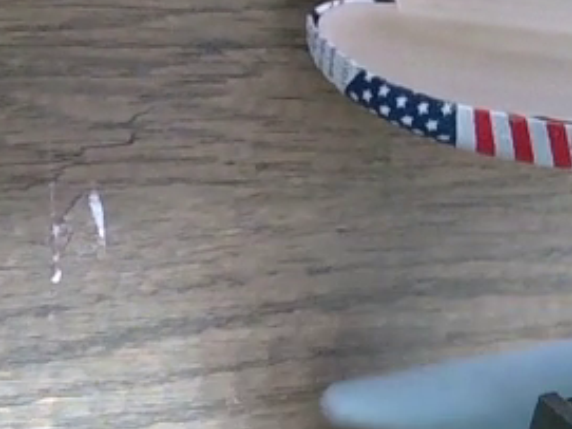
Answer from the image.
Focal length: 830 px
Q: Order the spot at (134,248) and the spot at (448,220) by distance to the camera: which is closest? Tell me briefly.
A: That's the spot at (134,248).
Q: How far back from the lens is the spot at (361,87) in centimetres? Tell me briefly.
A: 18.3 cm.
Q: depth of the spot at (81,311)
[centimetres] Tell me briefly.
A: The spot at (81,311) sits about 19.4 cm away.
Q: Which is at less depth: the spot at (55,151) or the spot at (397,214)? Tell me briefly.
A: The spot at (55,151) is nearer the lens.
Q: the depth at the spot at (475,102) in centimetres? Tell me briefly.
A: 18.1 cm.
